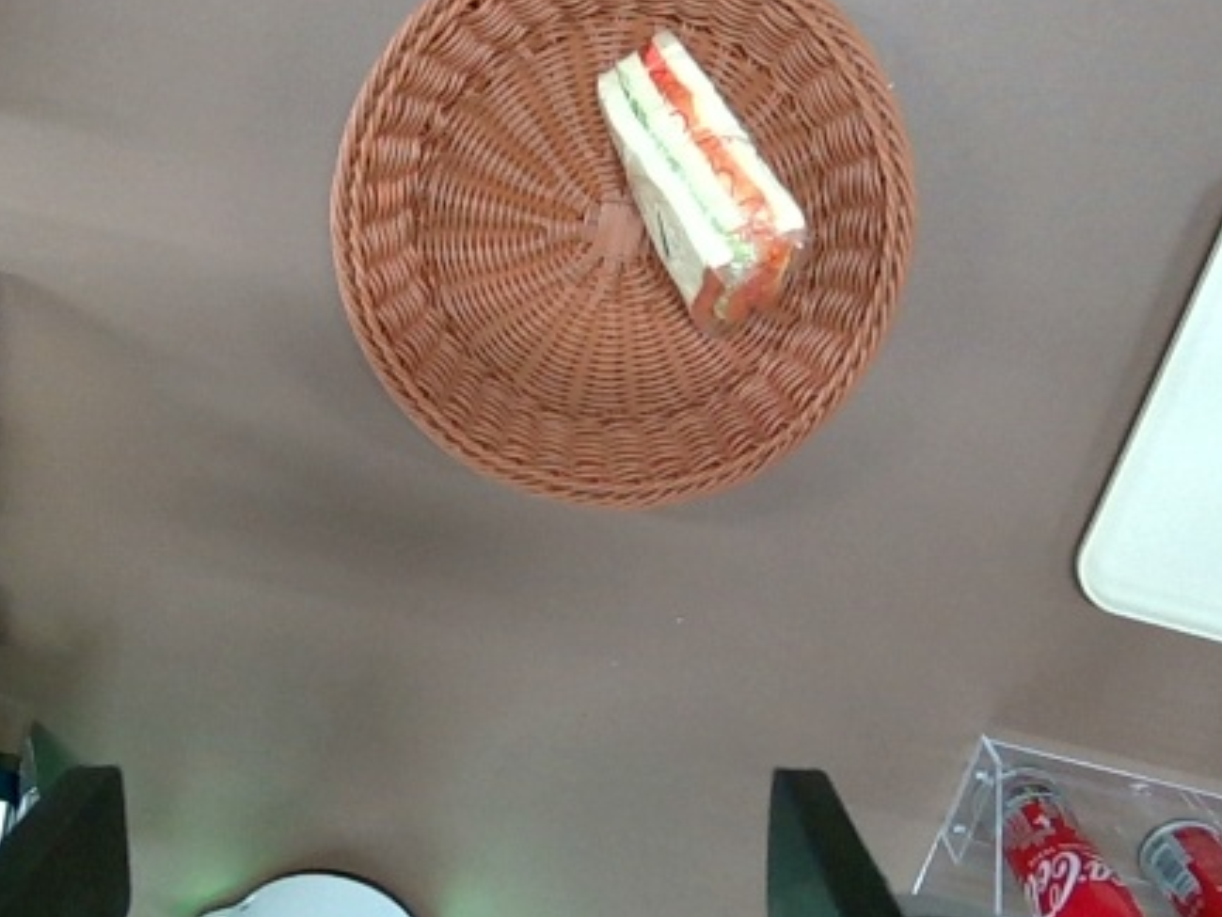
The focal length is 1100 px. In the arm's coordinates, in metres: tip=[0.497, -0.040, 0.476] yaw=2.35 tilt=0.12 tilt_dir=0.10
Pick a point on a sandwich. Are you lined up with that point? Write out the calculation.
Sandwich: at (701, 181)
Going straight down, the gripper lands at: (575, 314)
Gap right in the image ≈ 0.061 m
Gap up in the image ≈ 0.073 m
Image right, in the arm's axes = (cos(yaw), sin(yaw)) = (cos(2.35), sin(2.35)) = (-0.703, 0.711)
Image up, in the arm's axes = (-sin(yaw), cos(yaw)) = (-0.711, -0.703)
Move = gap right × image right + gap up × image up = 0.061 × (-0.703, 0.711) + 0.073 × (-0.711, -0.703) = (-0.095, -0.008) m
New position = tip + move = (0.497, -0.040) + (-0.095, -0.008) = (0.402, -0.048) m
Length of the move = √((-0.095)² + (-0.008)²) = 0.095 m
Lined up (within 0.02 m)? 0.095 ≥ 0.02, so no
